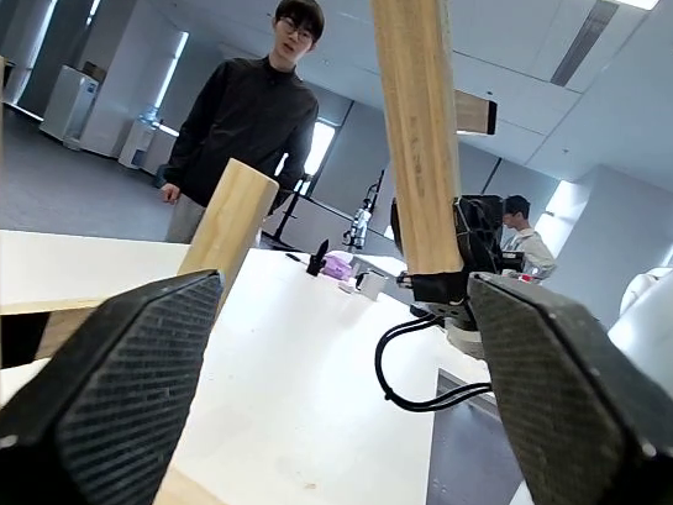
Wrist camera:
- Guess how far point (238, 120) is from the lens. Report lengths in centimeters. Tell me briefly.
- It's roughly 148.8 centimetres from the lens.
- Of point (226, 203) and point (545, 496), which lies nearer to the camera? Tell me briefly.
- Point (545, 496) is the nearer one.
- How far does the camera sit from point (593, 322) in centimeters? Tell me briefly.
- It's 6.2 centimetres away.
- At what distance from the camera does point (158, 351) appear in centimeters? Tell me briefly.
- 7.1 centimetres, roughly.
